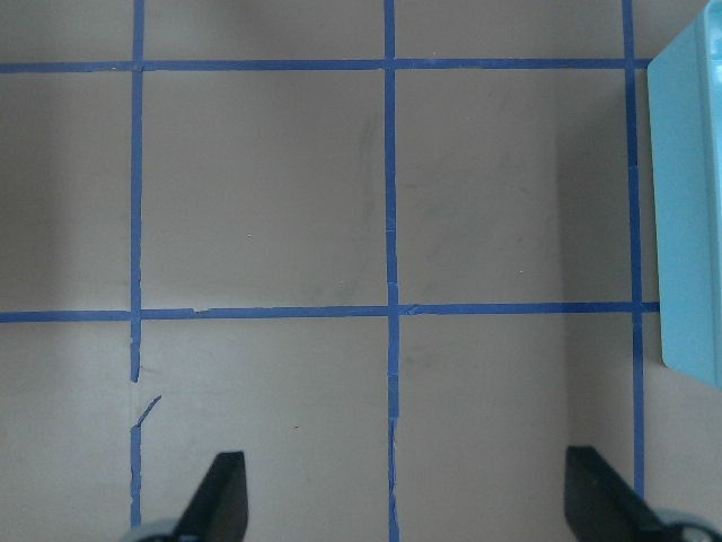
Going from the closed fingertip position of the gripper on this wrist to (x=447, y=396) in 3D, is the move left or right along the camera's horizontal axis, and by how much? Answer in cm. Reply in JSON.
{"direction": "right", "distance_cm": 6.9}

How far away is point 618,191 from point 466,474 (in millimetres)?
313

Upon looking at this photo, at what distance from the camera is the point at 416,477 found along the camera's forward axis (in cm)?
50.5

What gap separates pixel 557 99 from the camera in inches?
20.26

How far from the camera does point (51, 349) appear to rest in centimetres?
50.1

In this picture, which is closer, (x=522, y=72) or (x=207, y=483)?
(x=207, y=483)

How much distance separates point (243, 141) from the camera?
0.508m

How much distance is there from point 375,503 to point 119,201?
38.0 cm

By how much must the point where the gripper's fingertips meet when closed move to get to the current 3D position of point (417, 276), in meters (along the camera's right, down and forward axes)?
(0.041, -0.053, 0.349)

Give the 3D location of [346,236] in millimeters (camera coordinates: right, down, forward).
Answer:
(-16, -33, 508)

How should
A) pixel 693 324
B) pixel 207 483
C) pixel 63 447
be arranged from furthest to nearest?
pixel 63 447 > pixel 693 324 > pixel 207 483

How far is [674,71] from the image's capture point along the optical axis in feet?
1.548

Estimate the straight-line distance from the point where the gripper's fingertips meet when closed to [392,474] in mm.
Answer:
371

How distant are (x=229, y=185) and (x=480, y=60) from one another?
273 mm

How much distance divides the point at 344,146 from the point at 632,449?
40.7 centimetres

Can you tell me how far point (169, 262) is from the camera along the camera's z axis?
0.504m

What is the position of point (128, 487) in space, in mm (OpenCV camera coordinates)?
(-225, 206, 500)

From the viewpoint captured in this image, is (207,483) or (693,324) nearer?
(207,483)

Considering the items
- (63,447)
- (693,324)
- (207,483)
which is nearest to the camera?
(207,483)

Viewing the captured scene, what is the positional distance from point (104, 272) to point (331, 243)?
0.219m

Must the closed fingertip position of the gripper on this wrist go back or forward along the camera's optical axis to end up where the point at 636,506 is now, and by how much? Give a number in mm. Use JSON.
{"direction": "back", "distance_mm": 48}

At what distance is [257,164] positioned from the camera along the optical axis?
1.666 feet

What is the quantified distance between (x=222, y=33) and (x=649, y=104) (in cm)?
42.4

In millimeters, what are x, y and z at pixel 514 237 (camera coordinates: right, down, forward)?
(148, -32, 511)

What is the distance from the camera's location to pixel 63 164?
0.504m

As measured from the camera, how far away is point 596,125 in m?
0.515
